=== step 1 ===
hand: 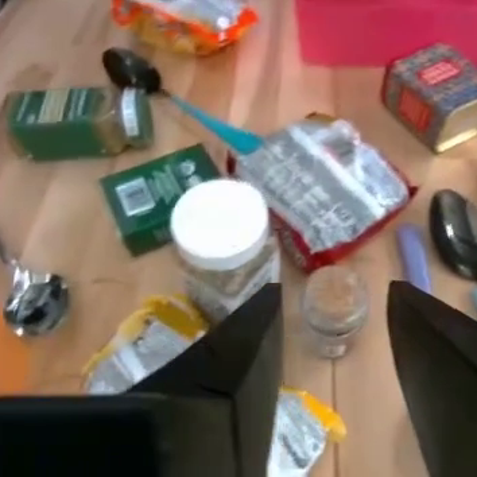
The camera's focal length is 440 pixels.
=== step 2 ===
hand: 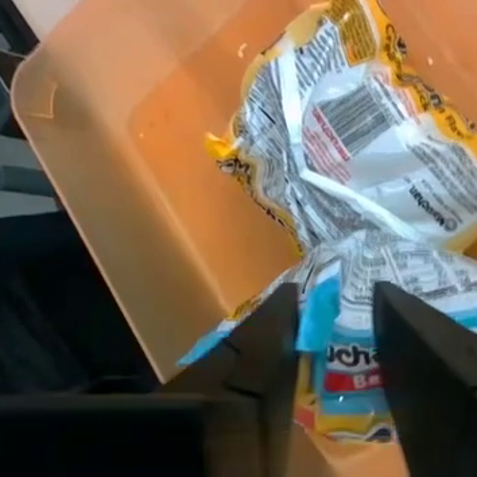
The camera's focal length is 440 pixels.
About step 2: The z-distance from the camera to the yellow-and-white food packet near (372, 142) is eighteen centimetres.
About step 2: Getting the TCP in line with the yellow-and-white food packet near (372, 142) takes two centimetres to the right and three centimetres up.
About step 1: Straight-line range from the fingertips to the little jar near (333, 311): thirteen centimetres.
